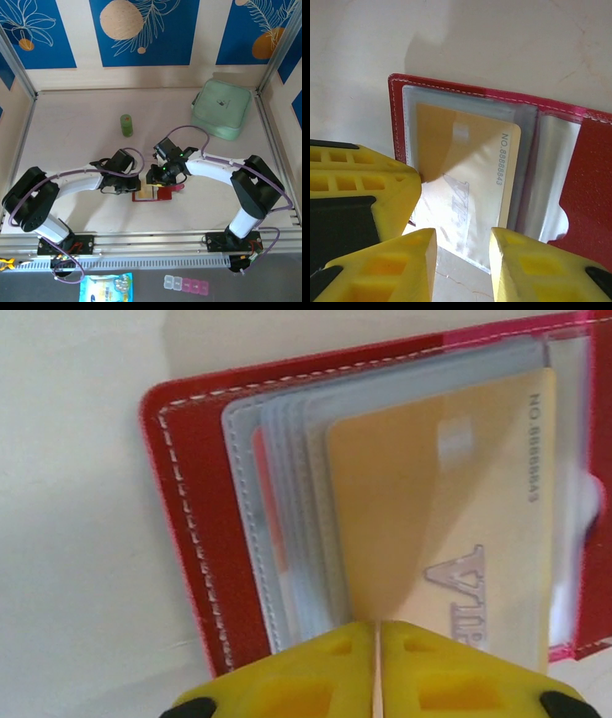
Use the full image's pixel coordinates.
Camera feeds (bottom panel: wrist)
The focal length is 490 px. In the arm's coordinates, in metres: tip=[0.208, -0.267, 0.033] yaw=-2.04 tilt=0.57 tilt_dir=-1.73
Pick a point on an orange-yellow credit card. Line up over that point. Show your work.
Orange-yellow credit card: pixel (406, 502)
Where the gripper would land: (338, 604)
Gap right in the image ≈ 0.009 m
Gap up in the image ≈ 0.027 m
Image right, in the arm's axes = (cos(yaw), sin(yaw)) = (cos(-2.04), sin(-2.04)) = (-0.452, -0.892)
Image up, in the arm's axes = (-sin(yaw), cos(yaw)) = (0.892, -0.452)
Move = gap right × image right + gap up × image up = 0.009 × (-0.452, -0.892) + 0.027 × (0.892, -0.452) = (0.020, -0.020) m
Goal = tip + move = (0.208, -0.267) + (0.020, -0.020) = (0.228, -0.287) m
Distance to move = √(0.020² + (-0.020)²) = 0.028 m
Lined up before moving (within 0.02 m)? 0.028 ≥ 0.02, so no
